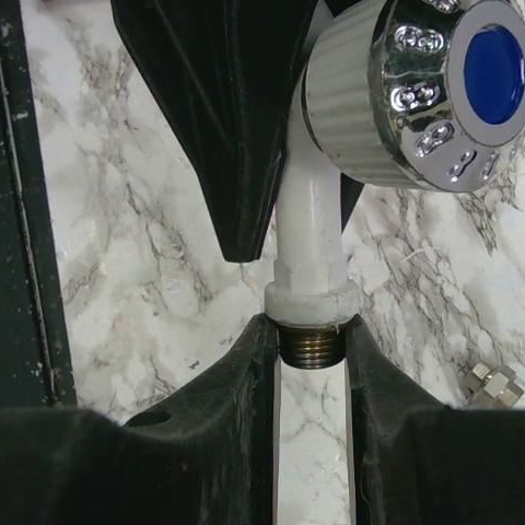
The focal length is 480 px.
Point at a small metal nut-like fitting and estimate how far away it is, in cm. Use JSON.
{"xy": [497, 393], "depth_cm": 38.1}
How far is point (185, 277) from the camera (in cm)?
40.2
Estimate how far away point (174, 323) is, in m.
0.393
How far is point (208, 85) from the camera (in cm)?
11.7
